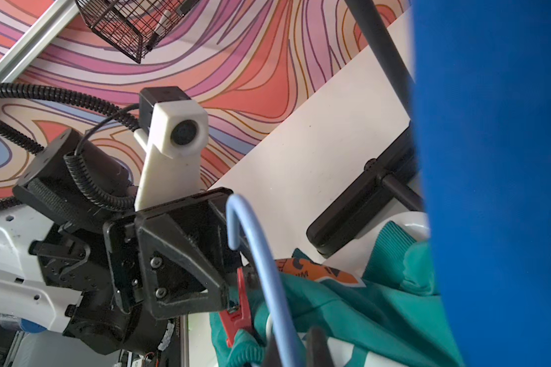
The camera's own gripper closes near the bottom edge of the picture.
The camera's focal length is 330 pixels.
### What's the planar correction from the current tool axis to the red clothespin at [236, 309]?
Left 4.0 centimetres / down 7.6 centimetres

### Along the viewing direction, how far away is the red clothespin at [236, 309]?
19.9 centimetres

